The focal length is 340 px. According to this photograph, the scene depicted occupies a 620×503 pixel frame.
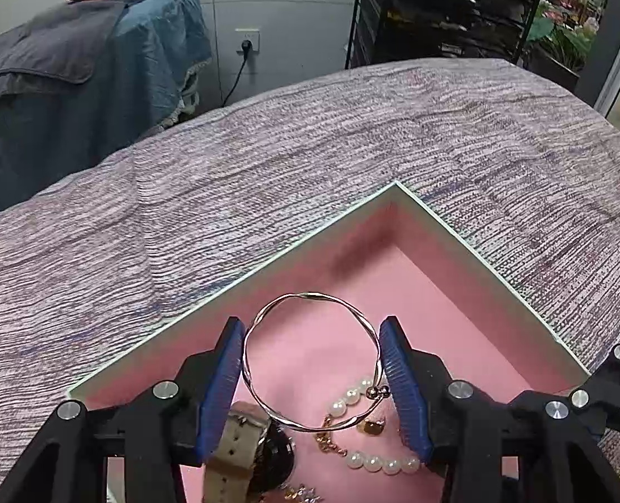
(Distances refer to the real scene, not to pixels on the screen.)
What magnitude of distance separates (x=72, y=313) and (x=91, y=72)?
52.4cm

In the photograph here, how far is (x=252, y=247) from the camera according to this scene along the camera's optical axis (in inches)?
8.29

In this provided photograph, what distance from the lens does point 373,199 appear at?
168 millimetres

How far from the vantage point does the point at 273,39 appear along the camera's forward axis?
1046 mm

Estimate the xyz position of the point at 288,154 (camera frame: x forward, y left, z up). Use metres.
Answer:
(0.254, 0.017, 0.074)

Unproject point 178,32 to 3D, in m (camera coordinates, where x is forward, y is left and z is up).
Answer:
(0.638, 0.313, 0.512)

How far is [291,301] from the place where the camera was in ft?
0.622

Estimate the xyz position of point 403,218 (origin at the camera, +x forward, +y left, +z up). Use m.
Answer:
(0.184, -0.052, 0.018)

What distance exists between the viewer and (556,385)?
133 mm

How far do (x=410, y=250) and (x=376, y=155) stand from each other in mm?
88

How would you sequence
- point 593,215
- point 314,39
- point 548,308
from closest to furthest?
1. point 548,308
2. point 593,215
3. point 314,39

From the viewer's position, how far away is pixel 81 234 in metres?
0.221

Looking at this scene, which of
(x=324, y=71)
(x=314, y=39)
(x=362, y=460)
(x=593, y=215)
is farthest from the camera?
(x=324, y=71)

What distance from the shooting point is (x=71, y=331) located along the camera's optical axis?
0.588 feet

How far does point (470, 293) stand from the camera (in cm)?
16.7

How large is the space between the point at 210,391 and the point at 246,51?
49.85 inches

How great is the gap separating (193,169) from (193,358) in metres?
0.191

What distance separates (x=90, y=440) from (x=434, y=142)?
284 millimetres

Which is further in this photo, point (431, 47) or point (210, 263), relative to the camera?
point (431, 47)

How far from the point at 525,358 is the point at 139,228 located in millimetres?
256

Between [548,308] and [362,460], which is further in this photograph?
[548,308]

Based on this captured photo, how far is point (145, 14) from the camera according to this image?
1.667ft

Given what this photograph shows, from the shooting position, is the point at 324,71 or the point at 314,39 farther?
the point at 324,71
